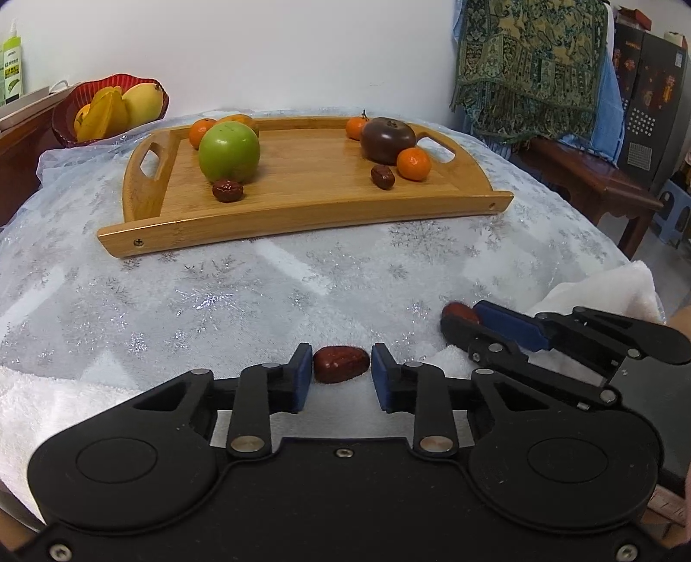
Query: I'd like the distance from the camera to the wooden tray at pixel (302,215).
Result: 0.238 m
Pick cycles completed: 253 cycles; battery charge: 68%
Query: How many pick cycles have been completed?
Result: 253 pick cycles have been completed.
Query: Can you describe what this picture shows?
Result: A black gripper holds a small reddish-brown fruit over a cloth-covered table, with a wooden tray of assorted fruit behind it and a second gripper at the right.
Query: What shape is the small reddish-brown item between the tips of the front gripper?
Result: A rounded oval
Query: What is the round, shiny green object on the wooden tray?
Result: It is a green apple.
